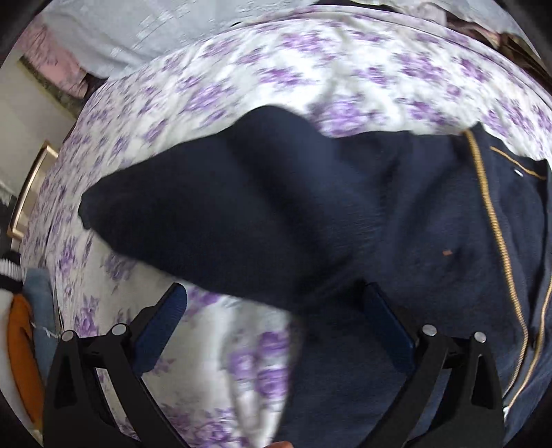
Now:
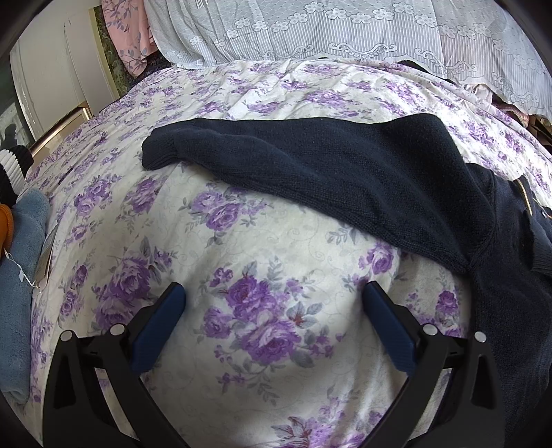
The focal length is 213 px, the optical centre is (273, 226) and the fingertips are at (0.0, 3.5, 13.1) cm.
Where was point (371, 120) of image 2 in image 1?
[234, 117]
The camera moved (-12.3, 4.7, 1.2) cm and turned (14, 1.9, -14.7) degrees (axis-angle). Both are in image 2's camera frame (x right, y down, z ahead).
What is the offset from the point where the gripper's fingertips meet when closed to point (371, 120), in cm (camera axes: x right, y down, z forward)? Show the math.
Same point in image 1: (234, 117)
Lens distortion: too large to triangulate
Estimated depth ≈ 18.5 cm
Right of the camera ≈ 10.3 cm
Down from the camera ≈ -11.1 cm
Offset = (right, down, depth) − fingertips = (10.3, -11.1, 18.5) − (0.0, 3.5, 13.1) = (10.3, -14.6, 5.4) cm
Between the fingers? no
